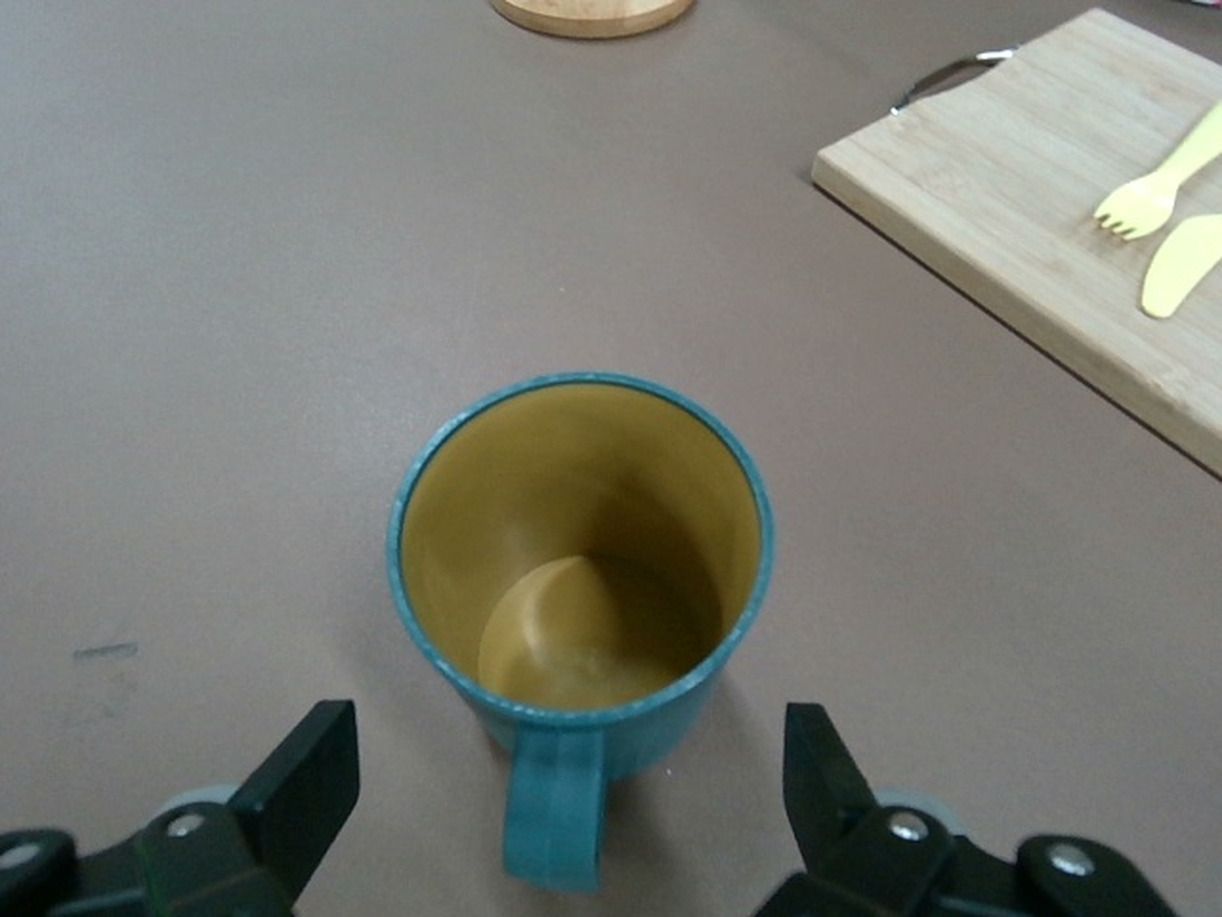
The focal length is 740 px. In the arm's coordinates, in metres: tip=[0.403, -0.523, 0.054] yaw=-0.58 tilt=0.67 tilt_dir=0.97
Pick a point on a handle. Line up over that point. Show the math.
Handle: at (558, 782)
Spot straight below the gripper: (570, 746)
Gap right in the image ≈ 0.000 m
Gap up in the image ≈ -0.012 m
Image right, in the arm's axes = (cos(yaw), sin(yaw)) = (cos(-0.58), sin(-0.58)) = (0.836, -0.548)
Image up, in the arm's axes = (-sin(yaw), cos(yaw)) = (0.548, 0.836)
Move = gap right × image right + gap up × image up = 0.000 × (0.836, -0.548) + (-0.012) × (0.548, 0.836) = (-0.007, -0.010) m
New position = tip + move = (0.403, -0.523) + (-0.007, -0.010) = (0.396, -0.533) m
Length of the move = √((-0.007)² + (-0.010)²) = 0.012 m
Lined up to begin with (within 0.02 m)? 0.012 < 0.02, so yes
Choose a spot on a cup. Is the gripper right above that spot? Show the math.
Cup: at (579, 535)
Spot straight below the gripper: (570, 746)
Gap right in the image ≈ -0.001 m
Gap up in the image ≈ 0.076 m
Image right, in the arm's axes = (cos(yaw), sin(yaw)) = (cos(-0.58), sin(-0.58)) = (0.836, -0.548)
Image up, in the arm's axes = (-sin(yaw), cos(yaw)) = (0.548, 0.836)
Move = gap right × image right + gap up × image up = -0.001 × (0.836, -0.548) + 0.076 × (0.548, 0.836) = (0.041, 0.064) m
New position = tip + move = (0.403, -0.523) + (0.041, 0.064) = (0.444, -0.459) m
Length of the move = √(0.041² + 0.064²) = 0.076 m
Lined up (within 0.02 m)? 0.076 ≥ 0.02, so no
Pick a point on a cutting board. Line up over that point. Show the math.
Cutting board: at (986, 176)
Spot straight below the gripper: (570, 746)
Gap right in the image ≈ 0.191 m
Gap up in the image ≈ 0.270 m
Image right, in the arm's axes = (cos(yaw), sin(yaw)) = (cos(-0.58), sin(-0.58)) = (0.836, -0.548)
Image up, in the arm's axes = (-sin(yaw), cos(yaw)) = (0.548, 0.836)
Move = gap right × image right + gap up × image up = 0.191 × (0.836, -0.548) + 0.270 × (0.548, 0.836) = (0.308, 0.121) m
New position = tip + move = (0.403, -0.523) + (0.308, 0.121) = (0.711, -0.402) m
Length of the move = √(0.308² + 0.121²) = 0.331 m
Lined up to begin with (within 0.02 m)? 0.331 ≥ 0.02, so no
